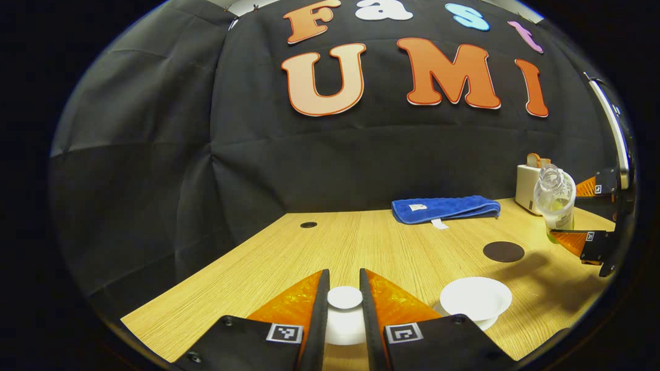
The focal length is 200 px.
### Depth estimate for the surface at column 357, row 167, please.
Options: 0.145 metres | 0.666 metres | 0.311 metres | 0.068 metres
0.666 metres

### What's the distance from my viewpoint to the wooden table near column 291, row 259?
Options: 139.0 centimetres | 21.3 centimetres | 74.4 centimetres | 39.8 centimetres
39.8 centimetres

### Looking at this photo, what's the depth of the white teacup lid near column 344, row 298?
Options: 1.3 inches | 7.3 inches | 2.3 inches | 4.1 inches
4.1 inches

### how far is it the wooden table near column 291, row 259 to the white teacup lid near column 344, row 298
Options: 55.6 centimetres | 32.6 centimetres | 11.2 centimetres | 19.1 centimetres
32.6 centimetres

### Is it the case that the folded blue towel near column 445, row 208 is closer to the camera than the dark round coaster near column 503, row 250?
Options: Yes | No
No

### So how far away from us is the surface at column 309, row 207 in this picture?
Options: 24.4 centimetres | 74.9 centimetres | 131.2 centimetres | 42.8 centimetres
74.9 centimetres

